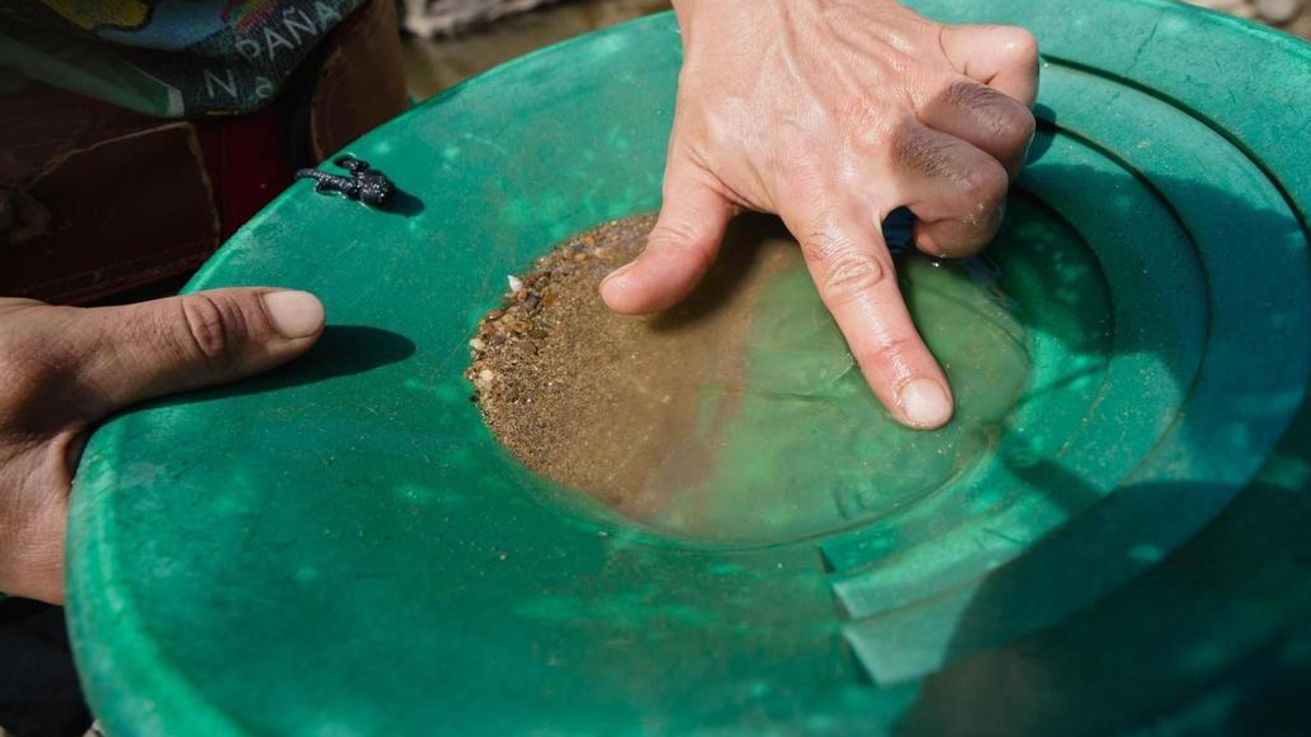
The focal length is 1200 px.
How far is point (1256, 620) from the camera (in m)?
0.233
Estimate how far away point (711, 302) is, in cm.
38.5
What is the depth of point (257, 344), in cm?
33.1
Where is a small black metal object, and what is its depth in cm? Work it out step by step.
Pixel: (352, 183)
Edges: (297, 171), (392, 190)
Apparent size = sqrt((392 - 297)^2 + (190 - 171)^2) = 97 px
Physical size ≈ 3.2 cm
Distance from the camera = focal length * physical size / apparent size = 1200 * 3.2 / 97 = 39.6 cm
